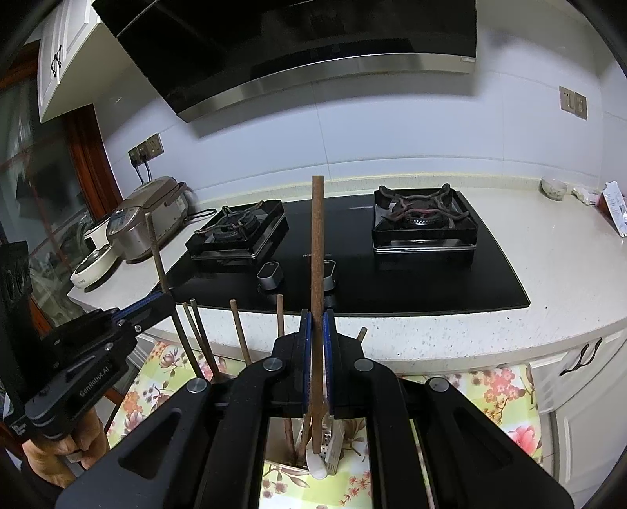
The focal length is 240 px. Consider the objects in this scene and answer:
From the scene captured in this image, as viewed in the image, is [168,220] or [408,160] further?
[168,220]

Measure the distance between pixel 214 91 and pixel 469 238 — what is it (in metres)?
0.763

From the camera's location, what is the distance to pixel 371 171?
2.397 feet

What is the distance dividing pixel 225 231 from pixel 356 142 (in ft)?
1.555

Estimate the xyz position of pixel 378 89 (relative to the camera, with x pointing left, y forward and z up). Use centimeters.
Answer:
(-18.7, 56.2, 49.6)

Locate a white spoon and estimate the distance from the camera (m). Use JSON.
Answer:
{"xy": [316, 466], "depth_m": 0.172}

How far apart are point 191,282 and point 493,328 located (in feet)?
1.963

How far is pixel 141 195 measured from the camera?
25.99 inches

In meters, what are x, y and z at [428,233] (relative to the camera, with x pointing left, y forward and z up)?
(-0.207, 0.407, 0.047)

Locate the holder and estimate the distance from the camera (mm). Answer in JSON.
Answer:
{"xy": [333, 443], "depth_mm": 209}

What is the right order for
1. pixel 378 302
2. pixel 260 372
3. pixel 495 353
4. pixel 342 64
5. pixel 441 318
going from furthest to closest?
1. pixel 342 64
2. pixel 378 302
3. pixel 441 318
4. pixel 495 353
5. pixel 260 372

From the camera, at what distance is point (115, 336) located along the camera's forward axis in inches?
4.26

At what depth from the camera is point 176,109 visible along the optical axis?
581 millimetres

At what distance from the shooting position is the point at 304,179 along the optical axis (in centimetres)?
79.7

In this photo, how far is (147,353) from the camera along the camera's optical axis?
697 mm

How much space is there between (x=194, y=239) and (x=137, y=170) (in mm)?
758

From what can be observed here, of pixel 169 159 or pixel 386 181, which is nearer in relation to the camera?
pixel 386 181

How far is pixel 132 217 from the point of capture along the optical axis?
0.608 meters

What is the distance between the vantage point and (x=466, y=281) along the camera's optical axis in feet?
1.130
